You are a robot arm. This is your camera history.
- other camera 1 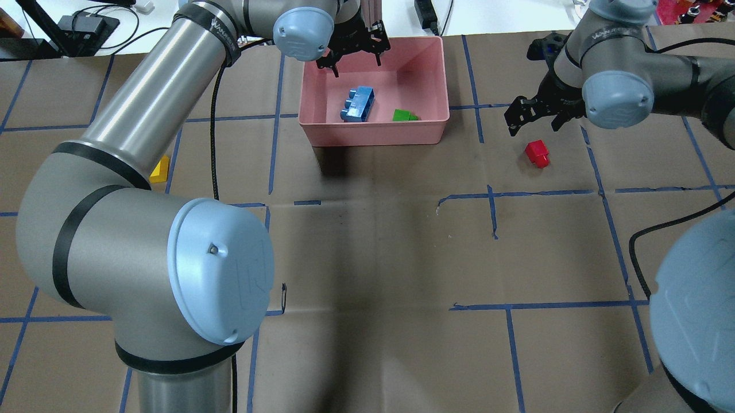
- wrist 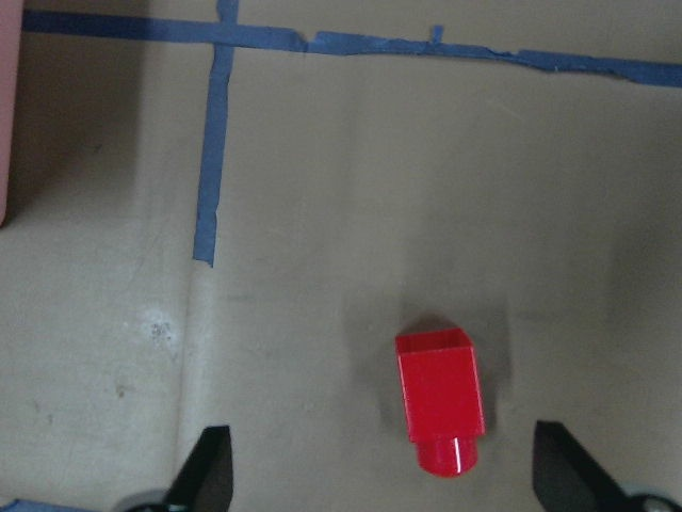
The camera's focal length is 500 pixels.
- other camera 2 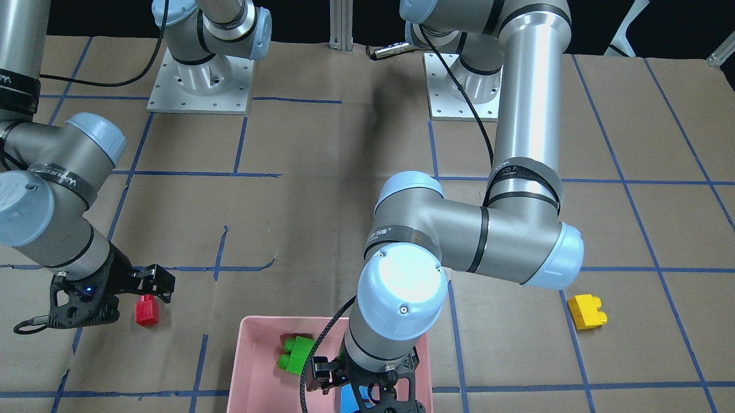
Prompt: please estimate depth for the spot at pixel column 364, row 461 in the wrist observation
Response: roughly 235 millimetres

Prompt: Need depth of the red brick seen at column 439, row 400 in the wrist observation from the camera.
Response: roughly 198 millimetres

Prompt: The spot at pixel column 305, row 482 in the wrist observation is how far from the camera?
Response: roughly 238 millimetres

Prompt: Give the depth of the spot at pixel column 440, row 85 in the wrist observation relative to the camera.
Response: roughly 220 millimetres

